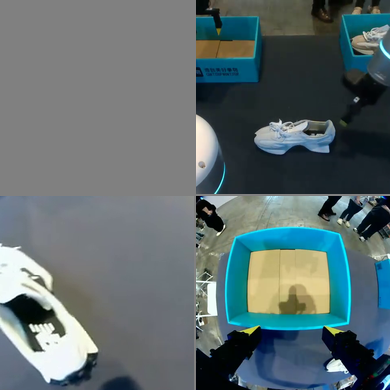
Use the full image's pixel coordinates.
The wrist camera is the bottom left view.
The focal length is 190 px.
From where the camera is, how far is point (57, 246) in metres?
0.37

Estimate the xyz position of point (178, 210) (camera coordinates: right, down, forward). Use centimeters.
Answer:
(20.8, -21.8, 40.5)

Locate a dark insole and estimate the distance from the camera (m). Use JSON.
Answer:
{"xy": [38, 329], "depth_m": 0.253}

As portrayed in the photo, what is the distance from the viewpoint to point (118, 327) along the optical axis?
28.9cm

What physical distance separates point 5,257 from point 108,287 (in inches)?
7.05

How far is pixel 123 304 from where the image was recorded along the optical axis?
30.5cm

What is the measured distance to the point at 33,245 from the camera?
0.37m

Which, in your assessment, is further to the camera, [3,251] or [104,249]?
[104,249]

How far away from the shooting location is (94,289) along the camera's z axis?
319mm

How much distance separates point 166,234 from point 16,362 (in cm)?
38.8

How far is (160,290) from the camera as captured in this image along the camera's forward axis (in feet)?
1.03

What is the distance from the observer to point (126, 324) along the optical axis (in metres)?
0.29

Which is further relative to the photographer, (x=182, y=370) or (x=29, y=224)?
(x=29, y=224)

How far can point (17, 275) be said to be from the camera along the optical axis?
0.734ft

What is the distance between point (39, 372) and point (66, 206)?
38.0 cm

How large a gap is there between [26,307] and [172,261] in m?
0.28

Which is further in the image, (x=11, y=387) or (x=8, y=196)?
(x=8, y=196)

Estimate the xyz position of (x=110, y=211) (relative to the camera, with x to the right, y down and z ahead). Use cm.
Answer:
(3.5, -19.2, 40.3)
